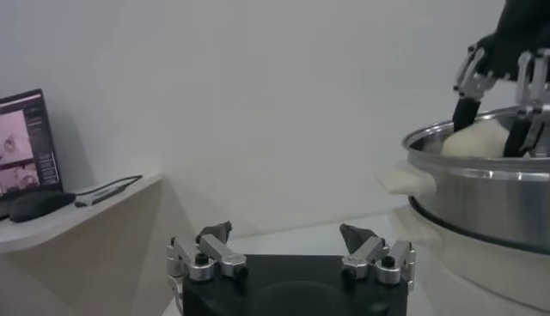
<question>Could you estimate how far the point at 76,84 is from the camera?
(a) 1241 mm
(b) 716 mm</question>
<answer>b</answer>
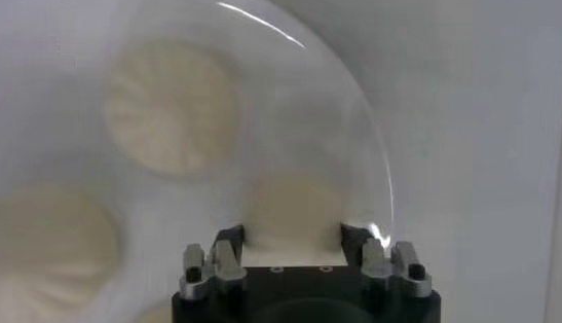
<question>Could you estimate how far the point at 363,102 is from the camera?
(a) 240 mm
(b) 167 mm</question>
<answer>a</answer>
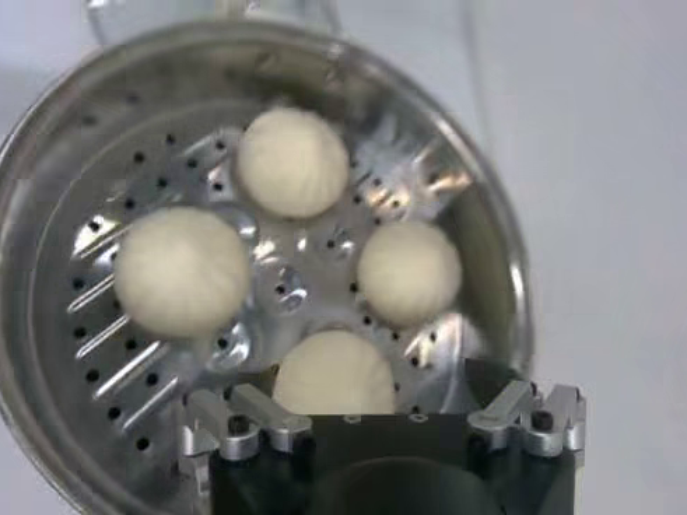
<question>Could you estimate how far the point at 339,109 is from the camera?
(a) 338 mm
(b) 182 mm</question>
<answer>a</answer>
